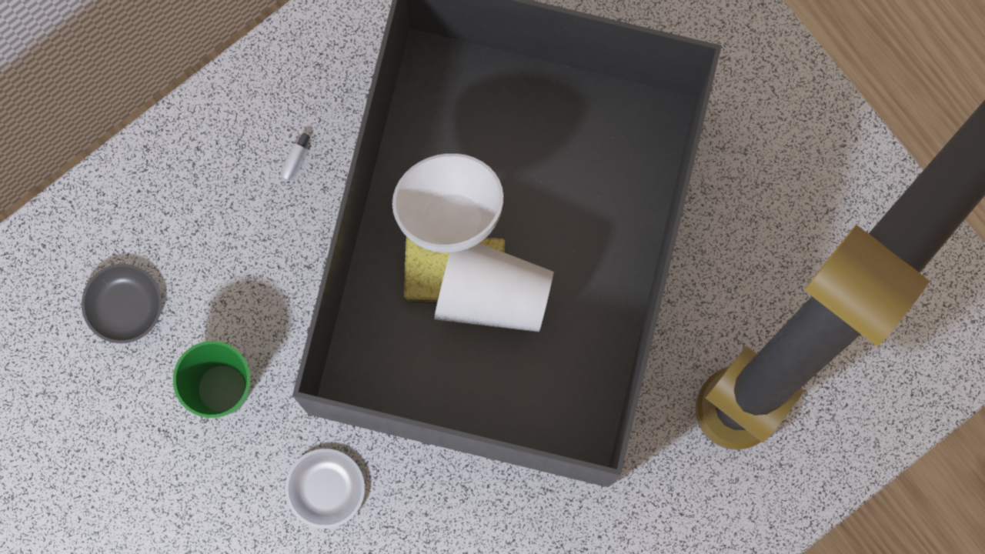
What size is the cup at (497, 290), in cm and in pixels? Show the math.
Real size ≈ 9.9 cm
Endpoints: (443, 278), (546, 301)
Size in the image = √((546 − 443)² + (301 − 278)²) = 106 px
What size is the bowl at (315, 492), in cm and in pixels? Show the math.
Real size ≈ 7.5 cm
Endpoints: (289, 506), (360, 470)
Size in the image = √((360 − 289)² + (506 − 470)²) = 80 px
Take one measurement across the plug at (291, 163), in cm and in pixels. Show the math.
Real size ≈ 4.9 cm
Endpoints: (284, 179), (306, 135)
Size in the image = √((306 − 284)² + (179 − 135)²) = 49 px
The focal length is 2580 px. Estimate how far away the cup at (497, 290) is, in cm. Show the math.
Depth = focal length × real size ÷ size in the image = 2580 × 9.9 ÷ 106 = 241.0 cm
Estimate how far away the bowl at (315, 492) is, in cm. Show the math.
Depth = focal length × real size ÷ size in the image = 2580 × 7.5 ÷ 80 = 241.9 cm
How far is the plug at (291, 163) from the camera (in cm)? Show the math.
Depth = focal length × real size ÷ size in the image = 2580 × 4.9 ÷ 49 = 258.0 cm
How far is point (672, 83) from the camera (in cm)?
251.7
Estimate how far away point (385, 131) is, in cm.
254.3
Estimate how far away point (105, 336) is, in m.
2.50
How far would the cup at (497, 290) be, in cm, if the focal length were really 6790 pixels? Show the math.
Depth = focal length × real size ÷ size in the image = 6790 × 9.9 ÷ 106 = 634.2 cm
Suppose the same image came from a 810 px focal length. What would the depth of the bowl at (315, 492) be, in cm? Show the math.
Depth = focal length × real size ÷ size in the image = 810 × 7.5 ÷ 80 = 75.9 cm
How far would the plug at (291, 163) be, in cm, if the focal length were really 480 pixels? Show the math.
Depth = focal length × real size ÷ size in the image = 480 × 4.9 ÷ 49 = 48.0 cm
